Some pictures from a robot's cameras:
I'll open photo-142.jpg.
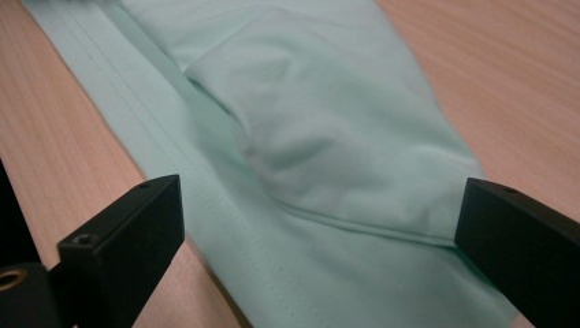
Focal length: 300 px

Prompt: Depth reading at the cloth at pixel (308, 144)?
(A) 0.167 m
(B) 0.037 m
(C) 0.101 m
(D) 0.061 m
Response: (C) 0.101 m

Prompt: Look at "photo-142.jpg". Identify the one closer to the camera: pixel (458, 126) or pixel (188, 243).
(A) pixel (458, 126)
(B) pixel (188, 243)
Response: (B) pixel (188, 243)

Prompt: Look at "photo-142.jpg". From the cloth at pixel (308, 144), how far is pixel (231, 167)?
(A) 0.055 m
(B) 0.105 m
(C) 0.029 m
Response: (C) 0.029 m

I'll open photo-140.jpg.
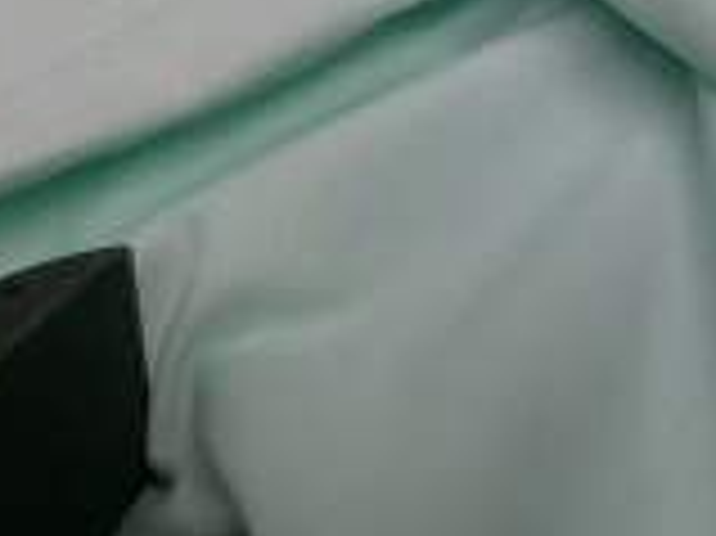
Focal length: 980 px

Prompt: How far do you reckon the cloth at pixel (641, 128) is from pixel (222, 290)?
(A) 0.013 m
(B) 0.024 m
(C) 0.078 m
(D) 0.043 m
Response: (D) 0.043 m

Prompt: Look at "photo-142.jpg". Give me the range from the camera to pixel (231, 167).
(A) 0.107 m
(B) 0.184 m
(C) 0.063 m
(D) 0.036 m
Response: (A) 0.107 m

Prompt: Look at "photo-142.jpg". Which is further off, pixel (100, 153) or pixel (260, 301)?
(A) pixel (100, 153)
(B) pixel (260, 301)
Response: (A) pixel (100, 153)

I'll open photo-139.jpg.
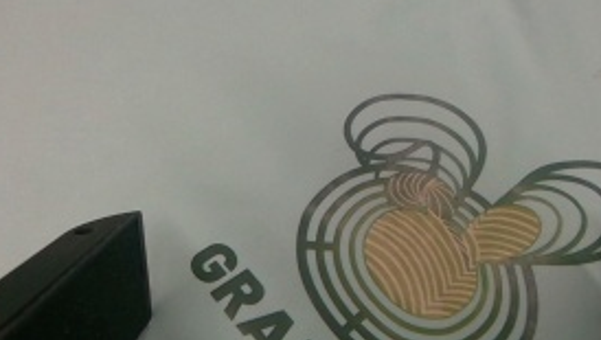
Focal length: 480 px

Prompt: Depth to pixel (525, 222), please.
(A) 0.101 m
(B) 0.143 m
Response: (A) 0.101 m

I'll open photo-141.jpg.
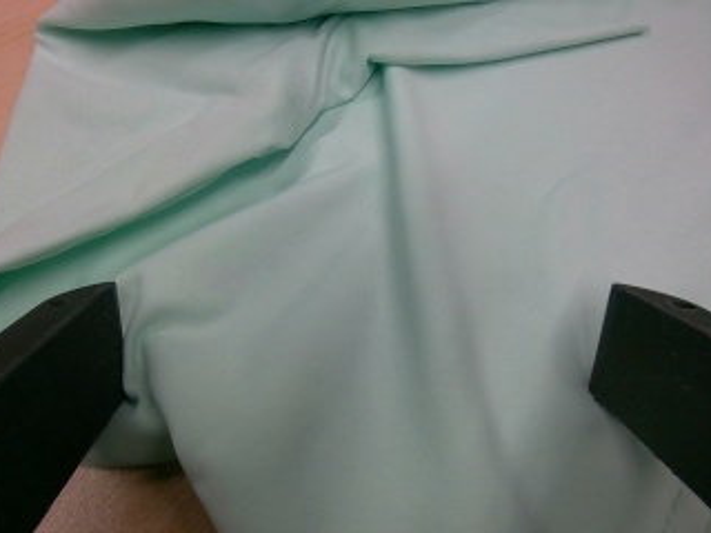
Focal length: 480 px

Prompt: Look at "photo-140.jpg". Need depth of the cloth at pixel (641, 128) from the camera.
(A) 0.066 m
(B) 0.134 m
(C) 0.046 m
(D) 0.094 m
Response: (D) 0.094 m

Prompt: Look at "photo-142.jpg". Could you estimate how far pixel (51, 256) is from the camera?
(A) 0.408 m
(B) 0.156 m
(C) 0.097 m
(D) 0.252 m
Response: (C) 0.097 m

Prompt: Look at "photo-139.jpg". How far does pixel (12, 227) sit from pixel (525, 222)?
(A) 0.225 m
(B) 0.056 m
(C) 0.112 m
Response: (C) 0.112 m

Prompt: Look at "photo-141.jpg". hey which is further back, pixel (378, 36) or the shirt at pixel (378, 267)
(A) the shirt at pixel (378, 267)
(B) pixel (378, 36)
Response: (B) pixel (378, 36)

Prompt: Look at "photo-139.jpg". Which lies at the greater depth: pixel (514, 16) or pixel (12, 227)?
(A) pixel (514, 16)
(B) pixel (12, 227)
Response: (A) pixel (514, 16)

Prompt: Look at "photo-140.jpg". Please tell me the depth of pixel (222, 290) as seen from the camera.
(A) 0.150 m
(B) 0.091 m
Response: (B) 0.091 m

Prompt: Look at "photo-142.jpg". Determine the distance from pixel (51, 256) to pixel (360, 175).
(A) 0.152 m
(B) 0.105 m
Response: (B) 0.105 m

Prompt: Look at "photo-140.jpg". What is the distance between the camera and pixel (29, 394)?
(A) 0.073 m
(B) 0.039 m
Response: (A) 0.073 m

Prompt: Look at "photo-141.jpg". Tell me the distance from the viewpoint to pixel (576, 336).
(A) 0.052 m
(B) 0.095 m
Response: (B) 0.095 m

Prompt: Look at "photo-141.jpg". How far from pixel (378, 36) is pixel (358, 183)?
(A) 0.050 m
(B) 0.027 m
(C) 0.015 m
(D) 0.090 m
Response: (A) 0.050 m

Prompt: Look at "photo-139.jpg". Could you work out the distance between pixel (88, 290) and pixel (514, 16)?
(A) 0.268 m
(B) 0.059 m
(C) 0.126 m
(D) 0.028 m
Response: (C) 0.126 m

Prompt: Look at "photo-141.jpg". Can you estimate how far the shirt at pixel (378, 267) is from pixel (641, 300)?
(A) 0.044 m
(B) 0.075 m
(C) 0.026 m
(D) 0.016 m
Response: (A) 0.044 m

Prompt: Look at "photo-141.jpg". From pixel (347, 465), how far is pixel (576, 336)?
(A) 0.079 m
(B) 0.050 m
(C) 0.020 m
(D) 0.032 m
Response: (B) 0.050 m

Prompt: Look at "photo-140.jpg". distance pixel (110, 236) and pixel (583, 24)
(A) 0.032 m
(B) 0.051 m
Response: (B) 0.051 m

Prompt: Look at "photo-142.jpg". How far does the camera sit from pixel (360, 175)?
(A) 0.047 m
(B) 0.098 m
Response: (B) 0.098 m

